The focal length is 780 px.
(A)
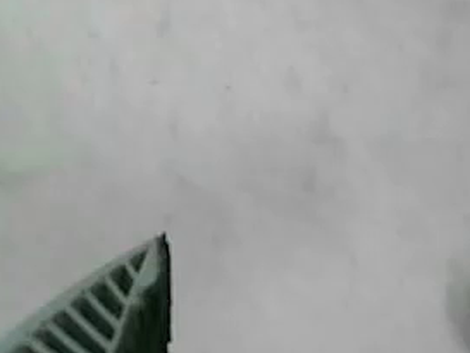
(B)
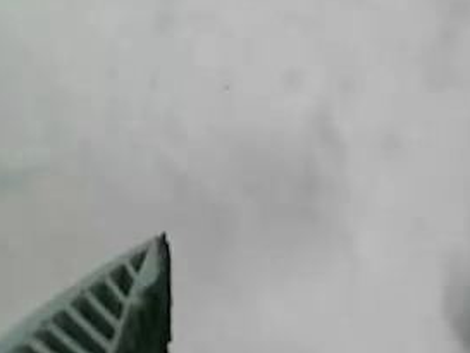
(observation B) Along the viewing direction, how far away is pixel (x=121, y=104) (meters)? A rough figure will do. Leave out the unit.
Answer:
0.19
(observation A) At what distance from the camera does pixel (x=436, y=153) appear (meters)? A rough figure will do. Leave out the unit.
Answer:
0.18
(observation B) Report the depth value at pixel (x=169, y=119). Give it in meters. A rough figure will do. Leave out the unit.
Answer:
0.19
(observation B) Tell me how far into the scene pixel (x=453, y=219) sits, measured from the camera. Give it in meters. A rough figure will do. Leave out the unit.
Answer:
0.18
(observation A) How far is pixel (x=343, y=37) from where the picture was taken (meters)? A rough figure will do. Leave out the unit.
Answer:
0.18
